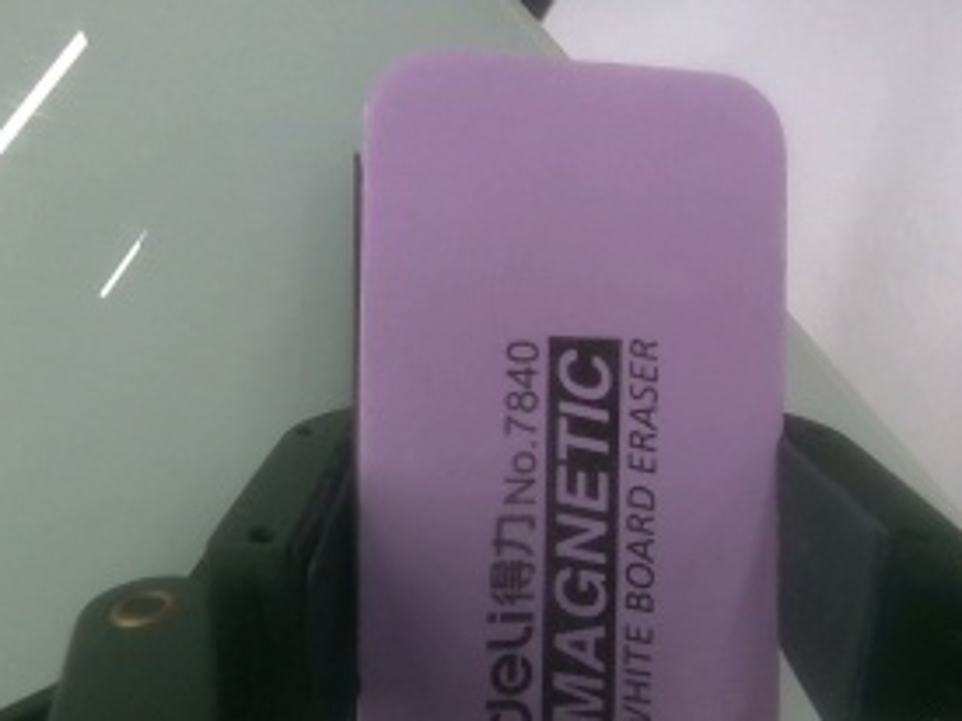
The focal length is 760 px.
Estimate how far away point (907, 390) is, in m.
0.25
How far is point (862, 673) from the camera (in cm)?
7.0
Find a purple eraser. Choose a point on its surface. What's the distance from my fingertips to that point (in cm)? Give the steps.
Where the fingertips would meet: at (547, 470), depth ≈ 11.4 cm
Purple eraser: at (571, 253), depth ≈ 8.2 cm
Ahead = object depth - fingertip depth = 8.2 - 11.4 = -3.2 cm
Right of the fingertips ≈ 0.0 cm
Down from the fingertips ≈ -2.5 cm
Straight-line distance = sqrt(ahead^2 + right^2 + down^2) = sqrt((-3.2)^2 + 0.0^2 + (-2.5)^2) = 4.1 cm
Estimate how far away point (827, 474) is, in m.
0.08
